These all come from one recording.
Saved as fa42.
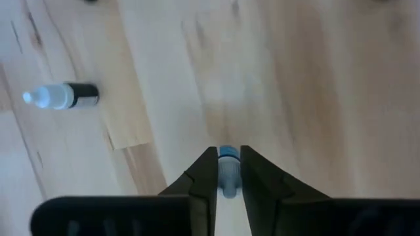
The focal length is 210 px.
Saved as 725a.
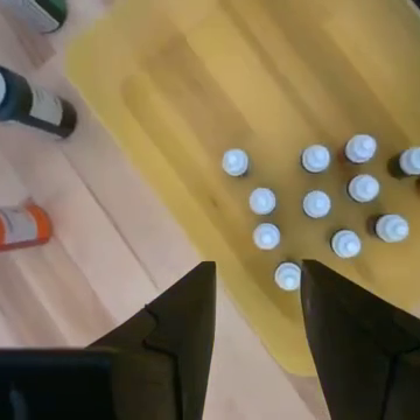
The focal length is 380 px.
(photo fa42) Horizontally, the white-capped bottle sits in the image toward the left.
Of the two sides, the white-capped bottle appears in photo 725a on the right.
